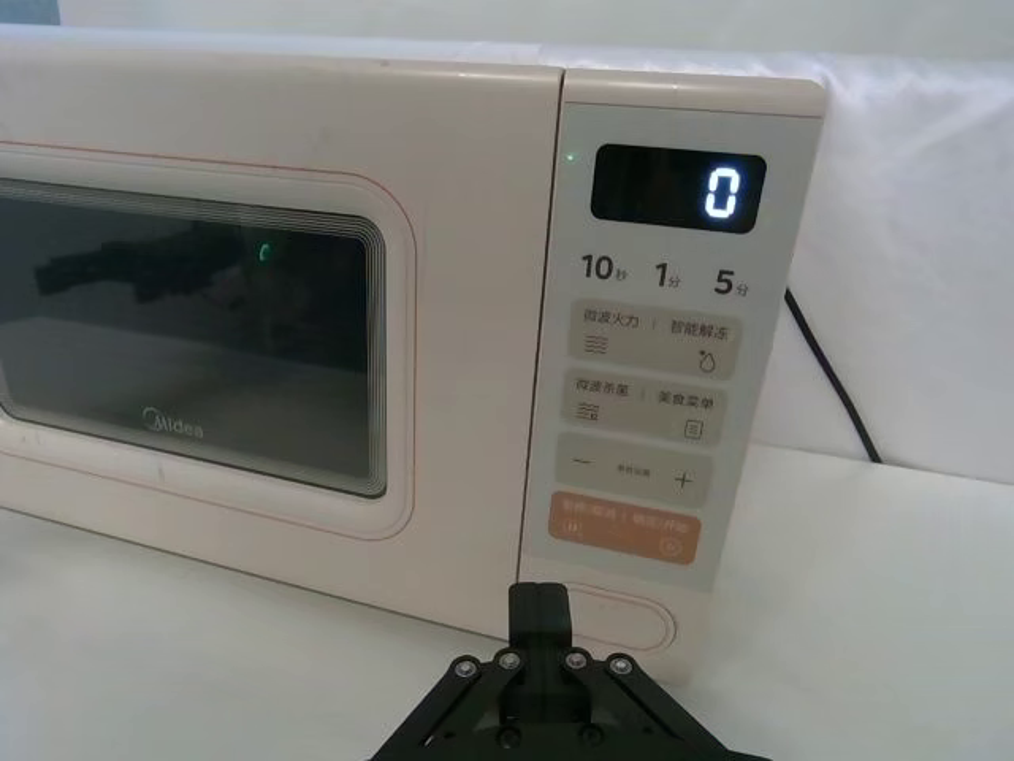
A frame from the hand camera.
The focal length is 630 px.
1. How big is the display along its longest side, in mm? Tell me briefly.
At full length, the display measures close to 53 mm.
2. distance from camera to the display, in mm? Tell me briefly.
The distance between the lens and the display is 200 mm.
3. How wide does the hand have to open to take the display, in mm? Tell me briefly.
The display is roughly 24 mm across.
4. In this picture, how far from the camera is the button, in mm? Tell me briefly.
The button lies at roughly 264 mm from the camera.
